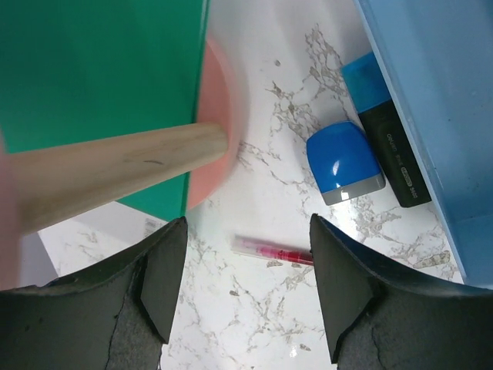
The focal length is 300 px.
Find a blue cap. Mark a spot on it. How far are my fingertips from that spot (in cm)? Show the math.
Where the fingertips would meet: at (247, 223), depth ≈ 14.9 cm
Blue cap: at (362, 75), depth ≈ 19.2 cm
Ahead = object depth - fingertip depth = 19.2 - 14.9 = 4.3 cm
Right of the fingertips ≈ 7.3 cm
Down from the fingertips ≈ -8.9 cm
Straight-line distance = √(ahead² + right² + down²) = √(4.3² + 7.3² + (-8.9)²) = 12.3 cm
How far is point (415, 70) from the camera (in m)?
0.190
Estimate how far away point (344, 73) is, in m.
0.198
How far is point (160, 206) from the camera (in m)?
0.261
